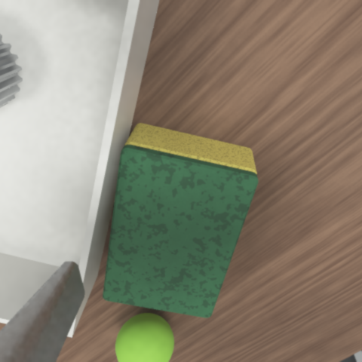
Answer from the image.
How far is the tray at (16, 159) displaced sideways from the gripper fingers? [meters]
0.119 m left
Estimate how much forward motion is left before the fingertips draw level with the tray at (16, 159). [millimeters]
89 mm
